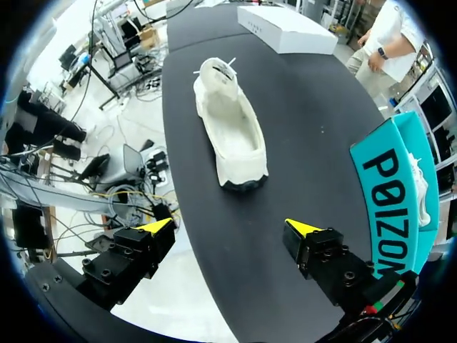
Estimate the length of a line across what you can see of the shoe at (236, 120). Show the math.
Actual span ≈ 7.9 cm
Edge pixels: (205, 131), (255, 115)
Apparent span = √((255 - 205)² + (131 - 115)²) = 52 px
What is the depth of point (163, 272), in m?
0.88
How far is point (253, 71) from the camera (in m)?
0.37
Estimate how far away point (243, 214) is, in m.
0.27
